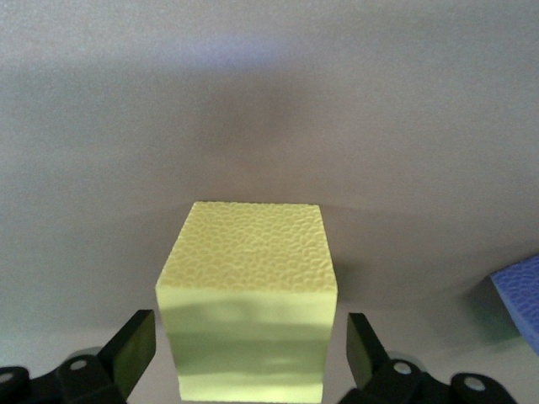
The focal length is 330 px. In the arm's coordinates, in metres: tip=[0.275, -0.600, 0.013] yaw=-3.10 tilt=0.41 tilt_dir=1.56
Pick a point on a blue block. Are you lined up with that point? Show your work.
Blue block: pixel (517, 281)
Spot straight below the gripper: (251, 328)
Error right in the image ≈ 0.134 m
Error up in the image ≈ 0.019 m
Image right, in the arm's axes = (cos(yaw), sin(yaw)) = (cos(-3.10), sin(-3.10)) = (-0.999, -0.042)
Image up, in the arm's axes = (-sin(yaw), cos(yaw)) = (0.042, -0.999)
Move = error right × image right + error up × image up = 0.134 × (-0.999, -0.042) + 0.019 × (0.042, -0.999) = (-0.133, -0.025) m
New position = tip + move = (0.275, -0.600) + (-0.133, -0.025) = (0.142, -0.625) m
Length of the move = √((-0.133)² + (-0.025)²) = 0.135 m
Lined up (within 0.02 m)? 0.135 ≥ 0.02, so no
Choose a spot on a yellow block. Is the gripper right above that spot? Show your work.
Yellow block: pixel (246, 289)
Spot straight below the gripper: (251, 328)
Error right in the image ≈ 0.003 m
Error up in the image ≈ 0.059 m
Image right, in the arm's axes = (cos(yaw), sin(yaw)) = (cos(-3.10), sin(-3.10)) = (-0.999, -0.042)
Image up, in the arm's axes = (-sin(yaw), cos(yaw)) = (0.042, -0.999)
Move = error right × image right + error up × image up = 0.003 × (-0.999, -0.042) + 0.059 × (0.042, -0.999) = (-0.001, -0.059) m
New position = tip + move = (0.275, -0.600) + (-0.001, -0.059) = (0.274, -0.659) m
Length of the move = √((-0.001)² + (-0.059)²) = 0.059 m
Lined up (within 0.02 m)? 0.059 ≥ 0.02, so no
